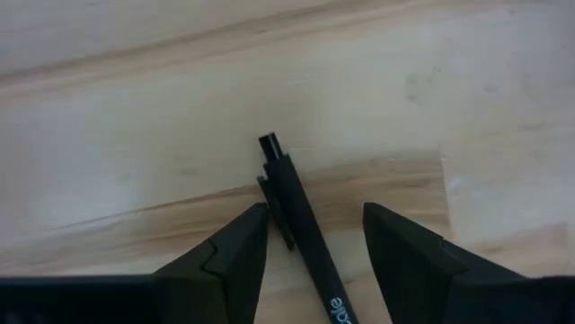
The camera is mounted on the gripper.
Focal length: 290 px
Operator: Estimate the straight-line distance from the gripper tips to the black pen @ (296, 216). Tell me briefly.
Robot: The distance separating the black pen @ (296, 216) from the fingertips is 0.008 metres.
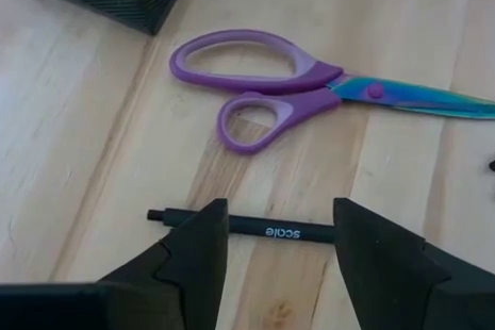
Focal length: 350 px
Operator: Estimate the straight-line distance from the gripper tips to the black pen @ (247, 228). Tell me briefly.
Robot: The distance separating the black pen @ (247, 228) from the fingertips is 0.097 metres.
